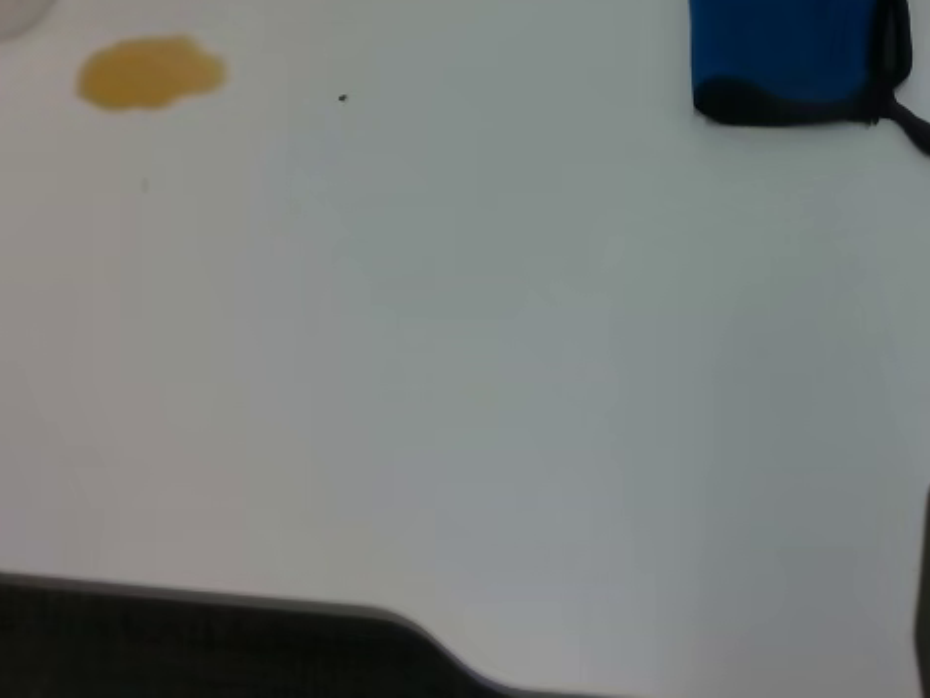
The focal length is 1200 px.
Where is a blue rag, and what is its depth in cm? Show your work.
Pixel: (793, 24)
Endpoints: (690, 37), (910, 47)
Span in pixels = √((910 − 690)² + (47 − 37)²) = 220 px
True span ≈ 11.0 cm
Depth = focal length × true span / span in pixels = 1200 × 11.0 / 220 = 60.0 cm
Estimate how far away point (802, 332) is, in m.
0.525
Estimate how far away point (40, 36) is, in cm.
60.7
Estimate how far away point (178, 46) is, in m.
0.605
